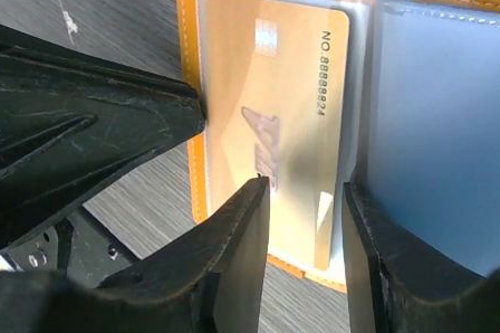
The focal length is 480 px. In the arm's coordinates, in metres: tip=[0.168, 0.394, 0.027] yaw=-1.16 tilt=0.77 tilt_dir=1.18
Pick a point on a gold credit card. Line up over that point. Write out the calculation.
Gold credit card: at (273, 40)
Spot straight below the gripper: (312, 185)
Gap right in the picture ≈ -0.013 m
Gap up in the picture ≈ 0.045 m
Picture right, in the arm's axes = (cos(yaw), sin(yaw)) = (cos(-1.16), sin(-1.16)) = (0.399, -0.917)
Picture up, in the arm's axes = (-sin(yaw), cos(yaw)) = (0.917, 0.399)
Move = gap right × picture right + gap up × picture up = -0.013 × (0.399, -0.917) + 0.045 × (0.917, 0.399) = (0.036, 0.030) m
Target = tip + move = (0.168, 0.394) + (0.036, 0.030) = (0.204, 0.424) m
Length of the move = √(0.036² + 0.030²) = 0.047 m
Lined up before moving (within 0.02 m)? 0.047 ≥ 0.02, so no
